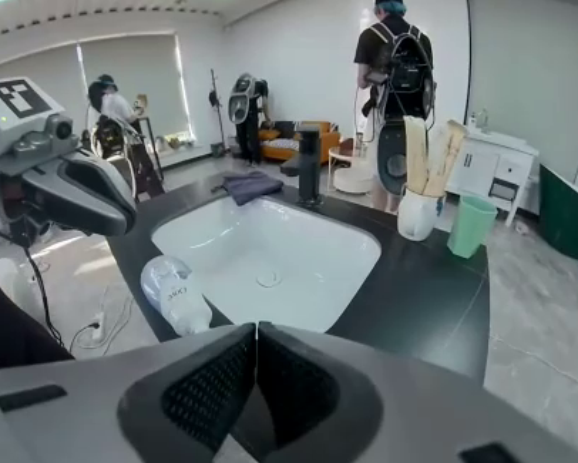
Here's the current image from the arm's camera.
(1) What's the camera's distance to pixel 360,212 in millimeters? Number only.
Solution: 480
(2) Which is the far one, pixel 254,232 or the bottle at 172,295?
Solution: pixel 254,232
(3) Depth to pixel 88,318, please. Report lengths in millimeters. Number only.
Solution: 968
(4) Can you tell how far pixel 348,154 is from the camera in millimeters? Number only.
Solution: 2310
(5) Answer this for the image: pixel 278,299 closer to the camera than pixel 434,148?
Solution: no
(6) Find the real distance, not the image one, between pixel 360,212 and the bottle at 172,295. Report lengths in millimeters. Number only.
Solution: 408
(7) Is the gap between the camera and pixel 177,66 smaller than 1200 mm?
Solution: no
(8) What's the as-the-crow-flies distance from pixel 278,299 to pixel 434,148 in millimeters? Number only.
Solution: 412
